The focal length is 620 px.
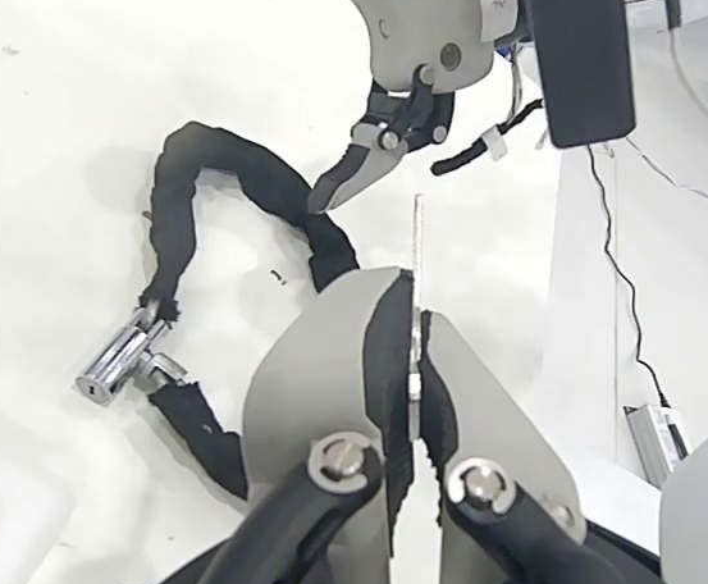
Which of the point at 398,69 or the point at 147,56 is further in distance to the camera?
the point at 147,56

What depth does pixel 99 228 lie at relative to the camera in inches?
13.76

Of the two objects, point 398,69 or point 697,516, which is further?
point 697,516

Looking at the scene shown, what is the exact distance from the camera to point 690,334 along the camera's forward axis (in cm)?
197.4

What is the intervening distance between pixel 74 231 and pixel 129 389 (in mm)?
96

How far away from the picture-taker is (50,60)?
1.316 ft

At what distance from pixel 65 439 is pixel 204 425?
5.9 cm

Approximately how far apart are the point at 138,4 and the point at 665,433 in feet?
4.695

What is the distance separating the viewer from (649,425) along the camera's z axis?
1422mm

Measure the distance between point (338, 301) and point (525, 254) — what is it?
45.3 cm

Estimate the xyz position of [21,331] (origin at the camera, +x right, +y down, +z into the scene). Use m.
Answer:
(-0.155, 0.018, 0.297)

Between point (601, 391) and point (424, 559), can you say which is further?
point (601, 391)

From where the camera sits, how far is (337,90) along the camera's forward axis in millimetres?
540

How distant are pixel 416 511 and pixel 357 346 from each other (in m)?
0.258

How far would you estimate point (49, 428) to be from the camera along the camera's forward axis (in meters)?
0.277

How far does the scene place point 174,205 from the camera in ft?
1.164

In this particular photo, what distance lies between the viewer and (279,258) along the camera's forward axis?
40.0cm

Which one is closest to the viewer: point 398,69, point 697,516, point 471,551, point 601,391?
point 471,551

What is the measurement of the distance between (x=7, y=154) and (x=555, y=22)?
0.961 feet

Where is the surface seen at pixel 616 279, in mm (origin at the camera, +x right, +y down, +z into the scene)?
(851, -41, 1918)

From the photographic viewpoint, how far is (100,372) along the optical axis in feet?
0.944

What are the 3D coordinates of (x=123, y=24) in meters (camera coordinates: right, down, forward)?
(-0.163, -0.189, 0.454)

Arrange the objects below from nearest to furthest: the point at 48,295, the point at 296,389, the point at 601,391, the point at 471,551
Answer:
the point at 471,551
the point at 296,389
the point at 48,295
the point at 601,391
